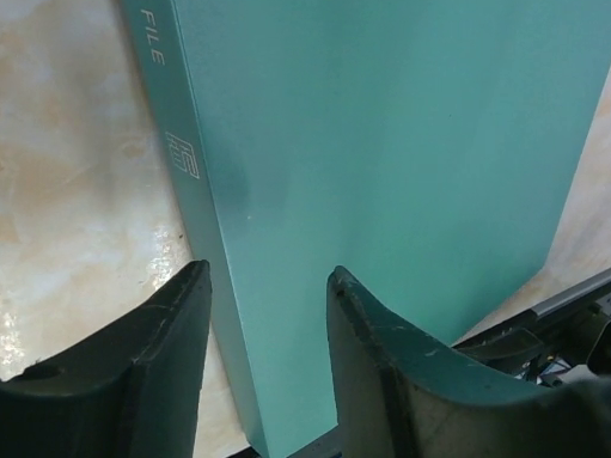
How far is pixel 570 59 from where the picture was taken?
25.6cm

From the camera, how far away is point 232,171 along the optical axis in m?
0.154

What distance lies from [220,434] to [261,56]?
220 millimetres

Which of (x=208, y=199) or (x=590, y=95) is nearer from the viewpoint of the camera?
(x=208, y=199)

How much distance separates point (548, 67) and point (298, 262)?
152 mm

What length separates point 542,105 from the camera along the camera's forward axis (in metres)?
0.263

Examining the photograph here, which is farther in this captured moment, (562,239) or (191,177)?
(562,239)

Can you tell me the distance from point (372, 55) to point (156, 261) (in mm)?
102

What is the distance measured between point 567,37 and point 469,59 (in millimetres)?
73

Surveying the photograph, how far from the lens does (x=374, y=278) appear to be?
243 millimetres

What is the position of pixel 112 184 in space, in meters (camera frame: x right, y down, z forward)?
(-0.059, -0.014, 0.154)

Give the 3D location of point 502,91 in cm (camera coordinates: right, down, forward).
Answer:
(8.6, -6.0, 23.1)

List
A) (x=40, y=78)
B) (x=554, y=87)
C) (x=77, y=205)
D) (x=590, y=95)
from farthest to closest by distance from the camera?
(x=590, y=95) > (x=554, y=87) > (x=77, y=205) > (x=40, y=78)

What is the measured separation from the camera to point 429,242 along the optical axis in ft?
0.852

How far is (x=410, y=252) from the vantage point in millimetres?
253

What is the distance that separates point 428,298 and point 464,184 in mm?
75

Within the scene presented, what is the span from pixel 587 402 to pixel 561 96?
0.896ft

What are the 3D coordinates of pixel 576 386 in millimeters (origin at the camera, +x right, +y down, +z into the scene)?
(17, 10, 35)

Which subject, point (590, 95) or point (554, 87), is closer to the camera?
point (554, 87)

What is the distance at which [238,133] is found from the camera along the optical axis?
0.487 ft

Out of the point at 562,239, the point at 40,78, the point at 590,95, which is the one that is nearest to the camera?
the point at 40,78

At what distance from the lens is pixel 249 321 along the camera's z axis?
19.8 cm

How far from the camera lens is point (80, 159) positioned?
0.469ft
